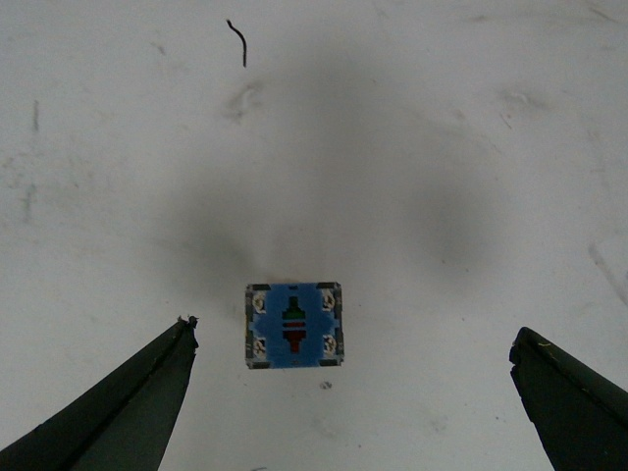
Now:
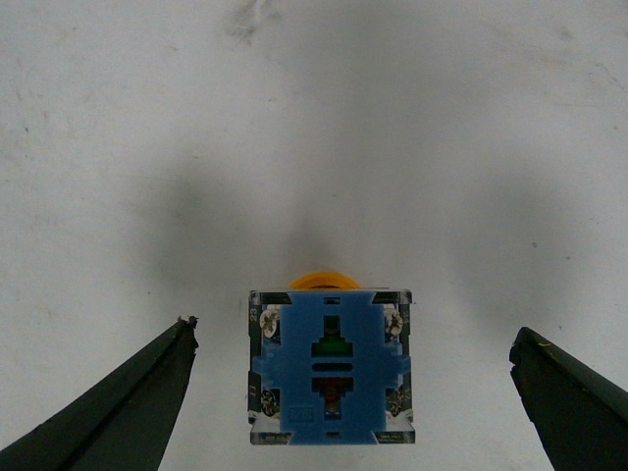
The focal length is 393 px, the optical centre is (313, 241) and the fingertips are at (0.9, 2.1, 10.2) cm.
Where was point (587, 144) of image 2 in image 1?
[477, 191]
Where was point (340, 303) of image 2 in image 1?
[298, 289]
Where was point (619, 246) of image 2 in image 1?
[502, 262]
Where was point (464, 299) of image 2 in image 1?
[395, 301]
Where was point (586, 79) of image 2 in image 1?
[475, 146]
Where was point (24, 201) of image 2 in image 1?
[74, 238]
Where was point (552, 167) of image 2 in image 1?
[454, 207]
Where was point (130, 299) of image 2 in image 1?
[153, 307]
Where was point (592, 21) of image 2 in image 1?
[477, 106]
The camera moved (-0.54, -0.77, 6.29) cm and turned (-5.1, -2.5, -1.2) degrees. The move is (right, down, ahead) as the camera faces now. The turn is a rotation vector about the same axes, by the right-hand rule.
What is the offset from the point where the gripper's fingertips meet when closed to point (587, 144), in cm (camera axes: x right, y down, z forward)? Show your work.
In image 1: (477, 191)
Lens distortion: small
Without the rotation = (477, 191) rotated by (5.1, 2.5, 1.2) degrees = (502, 157)
Disparity in x = 502 - 587 = -85 px
Pixels from centre = 502 - 313 = 189 px
Depth = (focal length * move right - pixels from centre * move ahead) / disparity = (393 * (-0.54) - 189 * 6.29) / (-85) = (-212.22 - 1188.81) / (-85) = -1401.03 / (-85) = 16.5 cm
Right of the camera = (x - centre x) * depth / focal length = (587 - 313) * 16.5 / 393 = 11.5 cm
Down from the camera = (y - centre y) * depth / focal length = (144 - 241) * 16.5 / 393 = -4.1 cm
Offset = (right, down, depth) - fingertips = (11.5, -4.1, 16.5) - (0.9, 2.1, 10.2) = (10.6, -6.2, 6.3) cm
Between the fingers? no
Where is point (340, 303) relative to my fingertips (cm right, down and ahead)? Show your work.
In image 1: (298, 289)
Lens distortion: small
Without the rotation = (298, 289) rotated by (5.1, 2.5, 1.2) degrees = (315, 254)
Disparity in y = 254 - 303 = -49 px
Pixels from centre = 254 - 241 = 13 px
Depth = (focal length * move down - pixels from centre * move ahead) / disparity = (393 * (-0.77) - 13 * 6.29) / (-49) = (-302.61 - 81.77) / (-49) = -384.38 / (-49) = 7.8 cm
Right of the camera = (x - centre x) * depth / focal length = (340 - 313) * 7.8 / 393 = 0.5 cm
Down from the camera = (y - centre y) * depth / focal length = (303 - 241) * 7.8 / 393 = 1.2 cm
Offset = (right, down, depth) - fingertips = (0.5, 1.2, 7.8) - (0.9, 2.1, 10.2) = (-0.4, -0.9, -2.4) cm
Between the fingers? no
